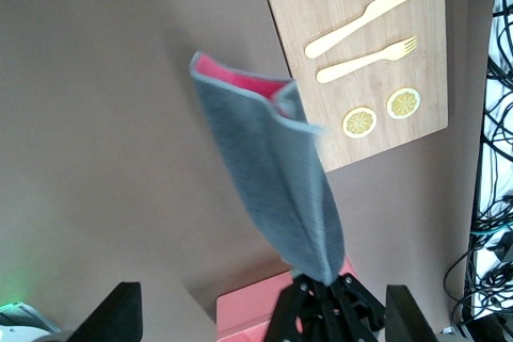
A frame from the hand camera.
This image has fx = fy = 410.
Input: What is the forward (approach-axis) distance from the jaw tips to the cloth at [272, 168]? Round it.
Output: approx. 14 cm
Input: Am I supposed to move up or down in my camera frame to point at the cloth at [272, 168]?
Output: up
